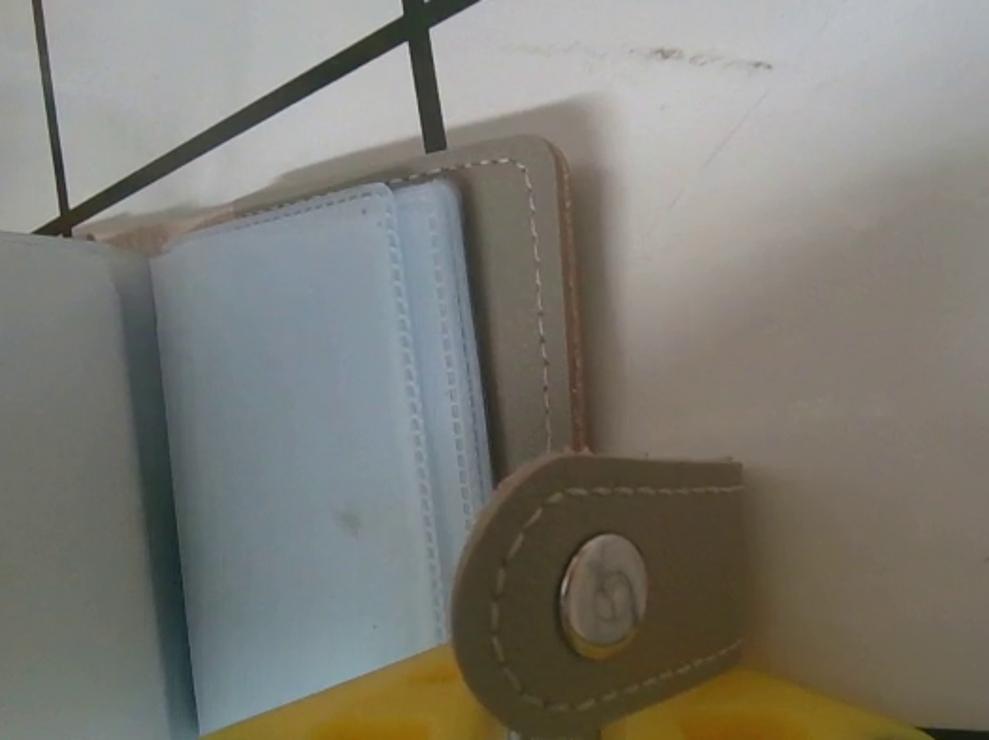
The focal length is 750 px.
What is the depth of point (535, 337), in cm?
8.9
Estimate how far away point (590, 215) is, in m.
0.093
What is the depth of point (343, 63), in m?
0.114
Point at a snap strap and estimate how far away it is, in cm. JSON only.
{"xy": [598, 597], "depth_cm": 6.4}
